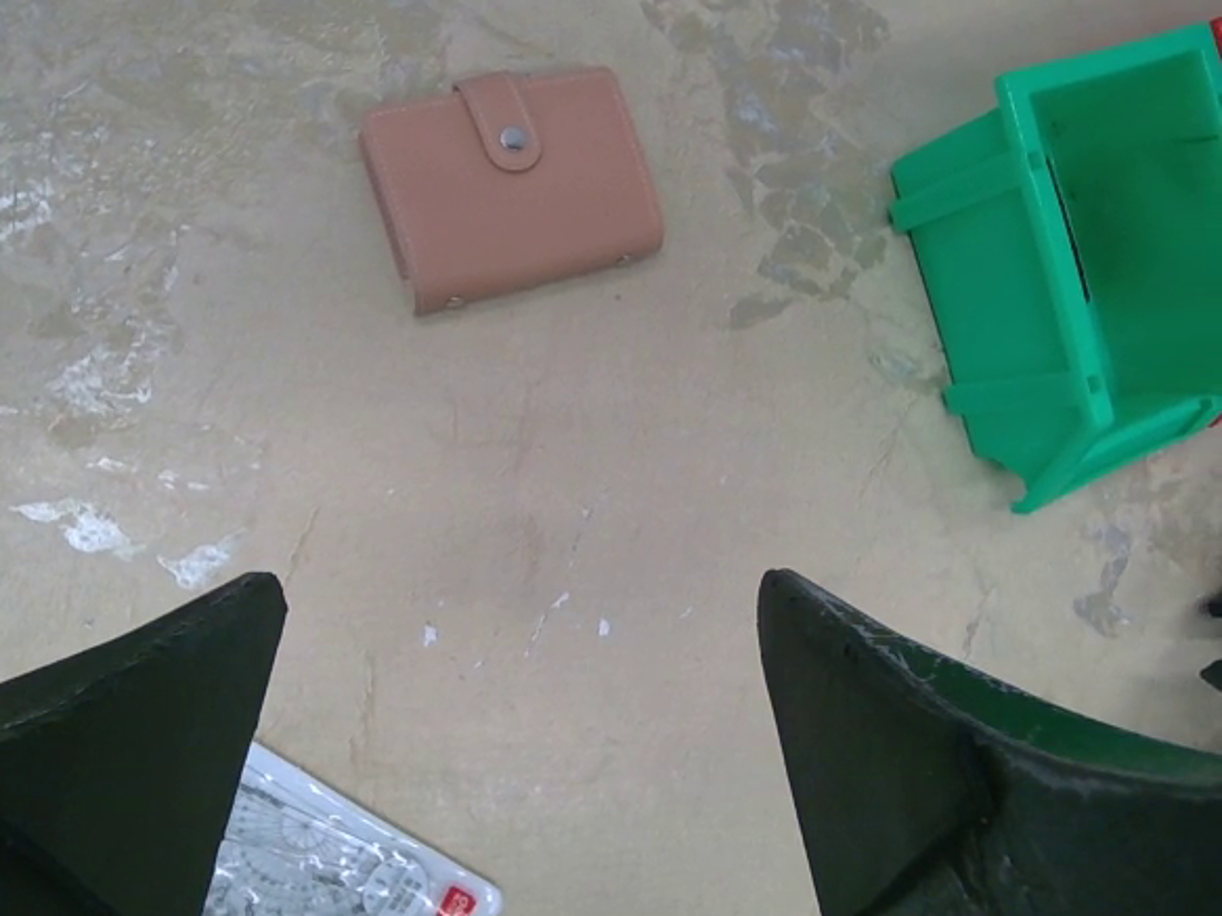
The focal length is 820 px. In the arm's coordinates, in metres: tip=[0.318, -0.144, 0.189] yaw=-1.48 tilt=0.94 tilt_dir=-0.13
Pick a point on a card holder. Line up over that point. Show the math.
Card holder: pixel (510, 183)
Spot straight below the gripper: (407, 548)
Gap right in the image ≈ 0.033 m
Gap up in the image ≈ 0.137 m
Image right, in the arm's axes = (cos(yaw), sin(yaw)) = (cos(-1.48), sin(-1.48)) = (0.091, -0.996)
Image up, in the arm's axes = (-sin(yaw), cos(yaw)) = (0.996, 0.091)
Move = gap right × image right + gap up × image up = 0.033 × (0.091, -0.996) + 0.137 × (0.996, 0.091) = (0.139, -0.020) m
Target = tip + move = (0.318, -0.144) + (0.139, -0.020) = (0.457, -0.164) m
Distance to move = √(0.139² + (-0.020)²) = 0.140 m
Lined up before moving (within 0.02 m)? 0.140 ≥ 0.02, so no
